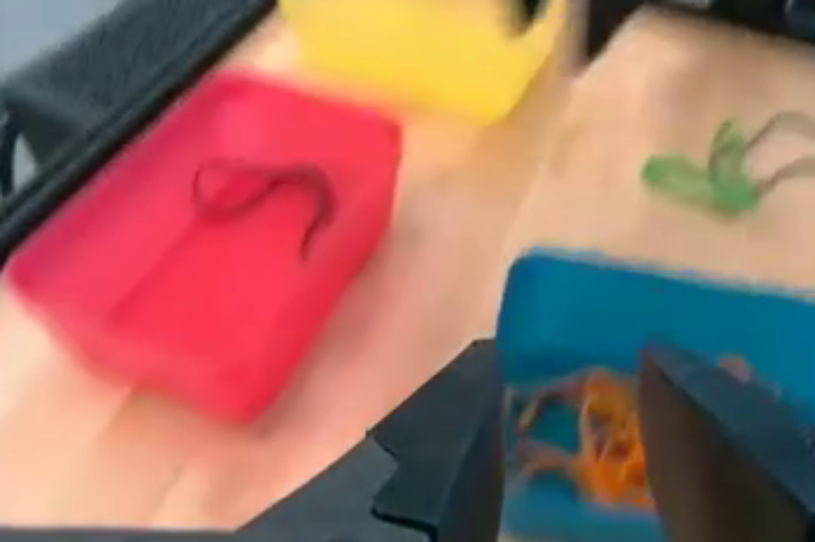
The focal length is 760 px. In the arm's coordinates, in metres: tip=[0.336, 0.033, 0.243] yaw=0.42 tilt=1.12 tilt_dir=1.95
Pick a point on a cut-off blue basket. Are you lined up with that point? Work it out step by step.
Cut-off blue basket: at (592, 308)
Spot straight below the gripper: below the image
Error right in the image ~ 0.053 m
Error up in the image ~ 0.188 m
Image right, in the arm's axes = (cos(yaw), sin(yaw)) = (cos(0.42), sin(0.42)) = (0.913, 0.408)
Image up, in the arm's axes = (-sin(yaw), cos(yaw)) = (-0.408, 0.913)
Move = error right * image right + error up * image up = 0.053 * (0.913, 0.408) + 0.188 * (-0.408, 0.913) = (-0.028, 0.193) m
Goal = tip + move = (0.336, 0.033) + (-0.028, 0.193) = (0.308, 0.226) m
Length of the move = sqrt((-0.028)**2 + 0.193**2) = 0.195 m
Lined up (within 0.02 m)? 0.195 >= 0.02, so no
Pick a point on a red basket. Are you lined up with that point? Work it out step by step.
Red basket: at (182, 273)
Spot straight below the gripper: below the image
Error right in the image ~ -0.172 m
Error up in the image ~ 0.226 m
Image right, in the arm's axes = (cos(yaw), sin(yaw)) = (cos(0.42), sin(0.42)) = (0.913, 0.408)
Image up, in the arm's axes = (-sin(yaw), cos(yaw)) = (-0.408, 0.913)
Move = error right * image right + error up * image up = -0.172 * (0.913, 0.408) + 0.226 * (-0.408, 0.913) = (-0.249, 0.136) m
Goal = tip + move = (0.336, 0.033) + (-0.249, 0.136) = (0.087, 0.169) m
Length of the move = sqrt((-0.249)**2 + 0.136**2) = 0.284 m
Lined up (within 0.02 m)? 0.284 >= 0.02, so no
